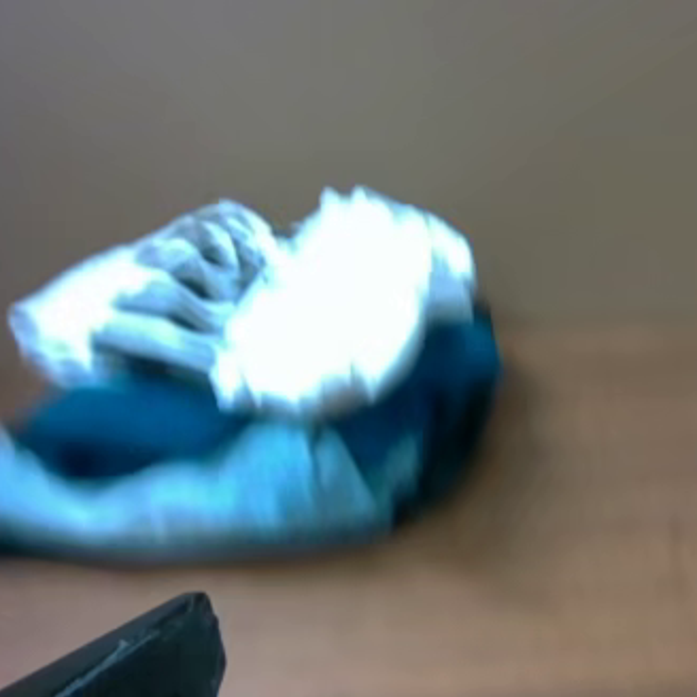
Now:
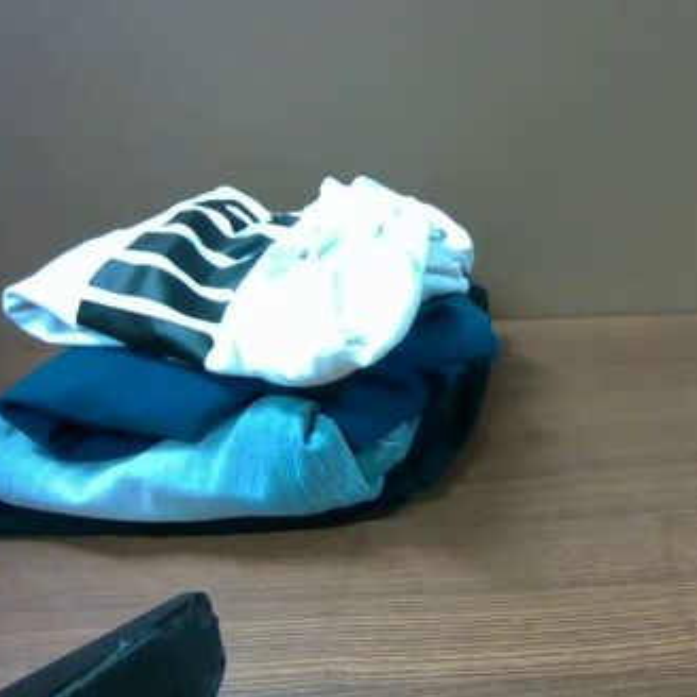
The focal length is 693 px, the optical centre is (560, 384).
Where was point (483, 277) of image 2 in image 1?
[488, 288]
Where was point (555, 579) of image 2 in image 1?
[564, 593]
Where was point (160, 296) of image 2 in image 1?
[165, 315]
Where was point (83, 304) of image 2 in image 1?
[92, 325]
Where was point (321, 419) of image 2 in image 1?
[329, 440]
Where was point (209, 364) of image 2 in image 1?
[216, 388]
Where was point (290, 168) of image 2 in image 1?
[293, 190]
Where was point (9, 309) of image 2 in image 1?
[16, 329]
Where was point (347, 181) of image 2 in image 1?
[345, 193]
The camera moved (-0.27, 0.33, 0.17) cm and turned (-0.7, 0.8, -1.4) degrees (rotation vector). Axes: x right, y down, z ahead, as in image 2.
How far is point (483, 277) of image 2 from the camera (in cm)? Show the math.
Match in image 1: (488, 288)
Lens distortion: small
With the camera's turn undone = (488, 288) rotated by (0.7, -0.8, 1.4) degrees = (481, 277)
Shift in x = 481 - 483 = -2 px, too small to triangulate
Depth ≈ 61.0 cm
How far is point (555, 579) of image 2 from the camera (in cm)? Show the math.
Match in image 1: (564, 593)
Lens distortion: small
With the camera's turn undone = (564, 593) rotated by (0.7, -0.8, 1.4) degrees = (549, 584)
Shift in x = 549 - 555 = -6 px, too small to triangulate
Depth ≈ 34.6 cm
